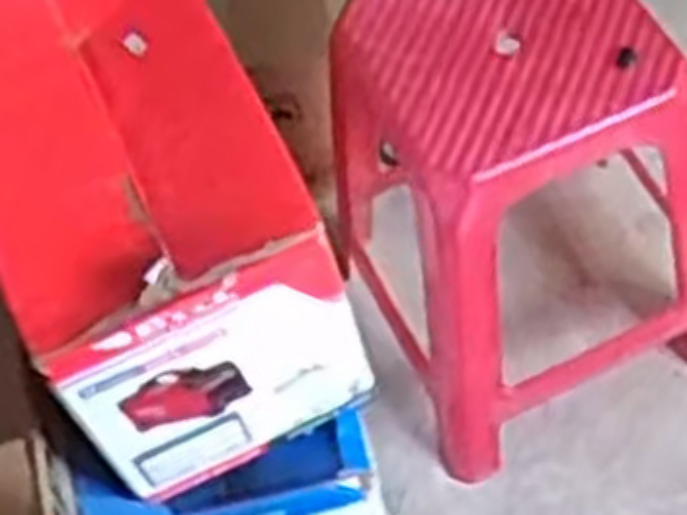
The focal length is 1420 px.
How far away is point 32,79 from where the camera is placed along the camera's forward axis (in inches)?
45.12

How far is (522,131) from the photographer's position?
3.990ft

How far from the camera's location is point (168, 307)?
1.021m

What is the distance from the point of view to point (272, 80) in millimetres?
1542

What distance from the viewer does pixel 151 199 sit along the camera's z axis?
1096 mm

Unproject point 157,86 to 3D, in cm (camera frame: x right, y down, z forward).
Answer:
(-14.5, -13.5, 113.5)

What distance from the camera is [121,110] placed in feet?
3.723

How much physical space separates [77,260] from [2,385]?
216 mm

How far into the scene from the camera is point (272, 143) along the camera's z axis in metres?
1.083

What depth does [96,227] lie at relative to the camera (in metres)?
1.068

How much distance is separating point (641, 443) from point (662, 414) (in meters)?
0.040

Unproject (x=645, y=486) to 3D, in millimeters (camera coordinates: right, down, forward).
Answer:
(314, 239, 1459)

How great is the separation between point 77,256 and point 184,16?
0.734 ft

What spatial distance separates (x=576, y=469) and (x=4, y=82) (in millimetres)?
702

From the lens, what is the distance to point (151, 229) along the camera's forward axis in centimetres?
107.0

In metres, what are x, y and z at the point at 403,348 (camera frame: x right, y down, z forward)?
(0.064, 0.096, 1.516)

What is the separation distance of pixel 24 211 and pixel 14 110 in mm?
97
